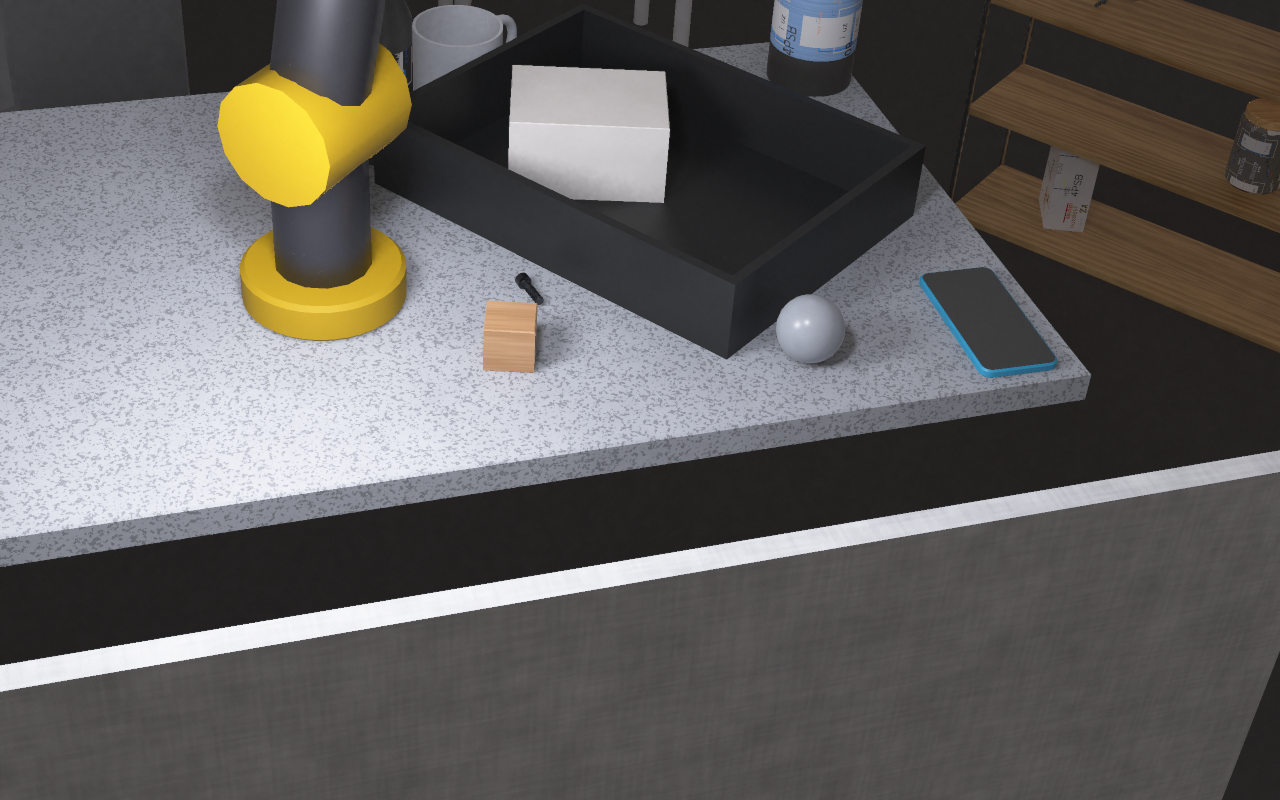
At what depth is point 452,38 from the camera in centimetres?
187.3

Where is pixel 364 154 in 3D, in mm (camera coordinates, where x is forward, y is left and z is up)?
(1472, 216, 192)

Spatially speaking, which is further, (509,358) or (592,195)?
(592,195)

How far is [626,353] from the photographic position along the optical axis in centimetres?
155.1

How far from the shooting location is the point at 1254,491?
125.9 centimetres

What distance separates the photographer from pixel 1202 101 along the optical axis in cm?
355.7

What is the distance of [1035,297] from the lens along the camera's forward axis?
3003 mm

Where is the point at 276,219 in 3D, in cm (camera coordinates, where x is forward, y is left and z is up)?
(151.5, 29.3, 14.6)

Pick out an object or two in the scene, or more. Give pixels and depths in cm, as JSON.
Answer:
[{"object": "phone", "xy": [987, 322], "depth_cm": 160.4}, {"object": "cube", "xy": [510, 336], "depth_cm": 149.9}]

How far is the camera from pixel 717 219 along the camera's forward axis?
1.715m

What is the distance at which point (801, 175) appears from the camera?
1.785 m

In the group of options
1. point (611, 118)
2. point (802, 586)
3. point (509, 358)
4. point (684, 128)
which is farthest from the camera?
point (684, 128)

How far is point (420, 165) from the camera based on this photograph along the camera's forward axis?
66.12 inches

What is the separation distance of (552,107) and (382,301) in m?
0.276

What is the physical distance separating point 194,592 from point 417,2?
1.662 m

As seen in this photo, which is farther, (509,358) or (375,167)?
(375,167)

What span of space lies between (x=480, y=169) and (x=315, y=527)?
96.3 centimetres

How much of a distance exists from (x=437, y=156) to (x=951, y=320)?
47.2 cm
